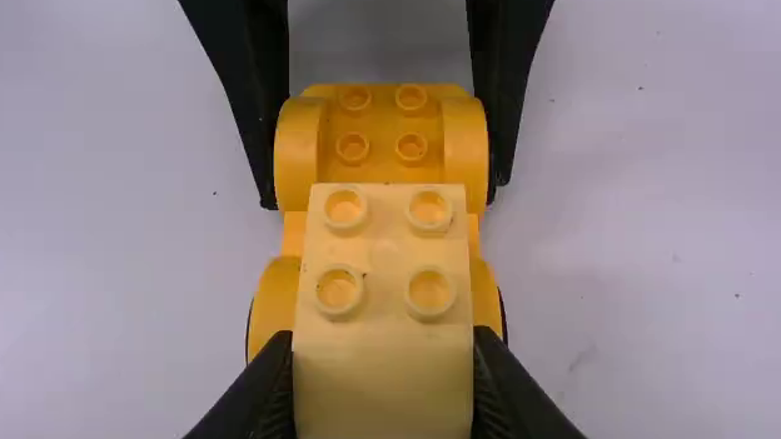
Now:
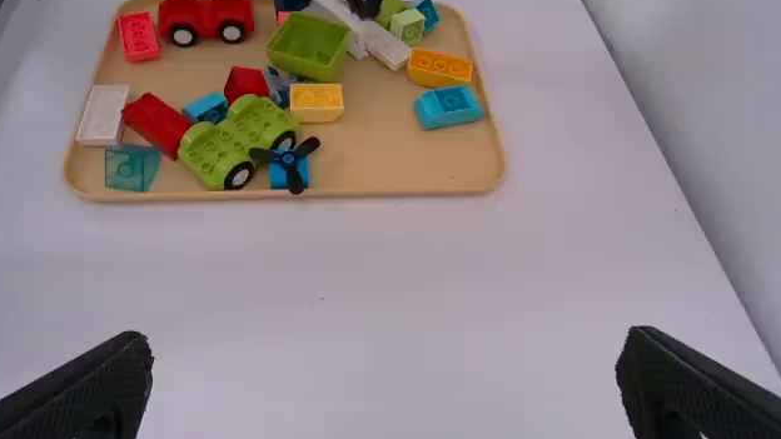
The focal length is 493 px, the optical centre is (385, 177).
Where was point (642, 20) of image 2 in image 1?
out of view
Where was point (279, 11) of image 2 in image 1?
out of view
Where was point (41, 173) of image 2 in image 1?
out of view
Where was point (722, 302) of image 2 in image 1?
out of view
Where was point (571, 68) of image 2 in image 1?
out of view
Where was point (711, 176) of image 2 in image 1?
out of view
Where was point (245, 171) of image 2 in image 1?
out of view
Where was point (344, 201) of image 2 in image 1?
out of view
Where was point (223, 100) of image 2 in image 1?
out of view
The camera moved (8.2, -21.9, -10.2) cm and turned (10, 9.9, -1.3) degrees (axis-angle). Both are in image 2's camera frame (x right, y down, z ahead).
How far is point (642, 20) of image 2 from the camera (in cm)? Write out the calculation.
Match in image 1: out of view, so can't triangulate
Estimated depth ≈ 57.0 cm
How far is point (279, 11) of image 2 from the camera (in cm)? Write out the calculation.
Match in image 1: out of view, so can't triangulate
Estimated depth ≈ 50.8 cm
